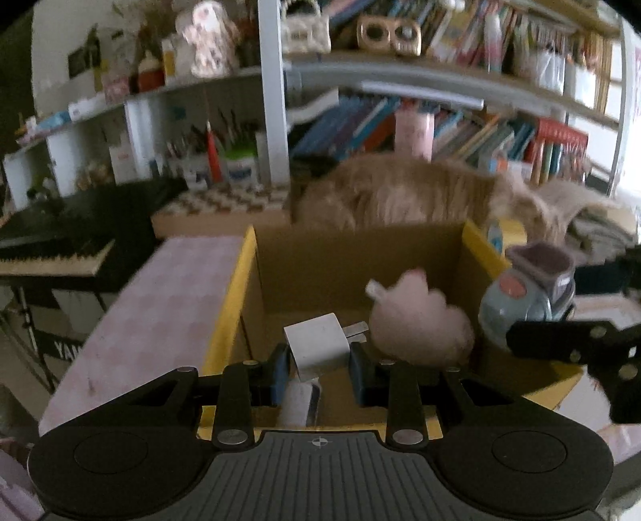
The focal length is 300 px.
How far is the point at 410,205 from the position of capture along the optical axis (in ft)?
1.41

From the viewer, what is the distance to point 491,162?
1.906 ft

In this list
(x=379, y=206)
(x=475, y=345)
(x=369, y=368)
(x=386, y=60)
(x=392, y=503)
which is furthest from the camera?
(x=386, y=60)

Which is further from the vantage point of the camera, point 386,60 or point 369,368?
point 386,60

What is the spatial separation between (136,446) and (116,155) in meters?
0.94

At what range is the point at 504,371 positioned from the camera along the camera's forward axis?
21.4cm

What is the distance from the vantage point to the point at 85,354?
292 millimetres

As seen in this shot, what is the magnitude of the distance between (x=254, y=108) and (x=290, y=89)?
11.6cm

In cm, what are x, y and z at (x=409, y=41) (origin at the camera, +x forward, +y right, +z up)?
(45.0, 17.9, 48.0)

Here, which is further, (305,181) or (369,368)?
(305,181)

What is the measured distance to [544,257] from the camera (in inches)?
4.68

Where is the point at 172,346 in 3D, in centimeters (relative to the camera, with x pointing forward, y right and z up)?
(31.4, -17.6, -8.2)

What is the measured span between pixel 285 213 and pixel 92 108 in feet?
2.34

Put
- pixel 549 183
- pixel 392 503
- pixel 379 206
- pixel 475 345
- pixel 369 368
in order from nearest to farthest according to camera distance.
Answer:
pixel 392 503 → pixel 369 368 → pixel 475 345 → pixel 379 206 → pixel 549 183

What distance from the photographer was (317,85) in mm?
710

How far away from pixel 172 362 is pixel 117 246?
1.078 feet

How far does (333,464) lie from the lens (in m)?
0.05

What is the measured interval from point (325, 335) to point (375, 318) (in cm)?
14.4

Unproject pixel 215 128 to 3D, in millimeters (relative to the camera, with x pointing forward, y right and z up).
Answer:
(755, -310, 433)

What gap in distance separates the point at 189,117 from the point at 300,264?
79.0 cm

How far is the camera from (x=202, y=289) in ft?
1.31

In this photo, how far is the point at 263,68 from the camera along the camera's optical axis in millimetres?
478

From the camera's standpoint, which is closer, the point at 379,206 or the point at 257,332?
the point at 257,332
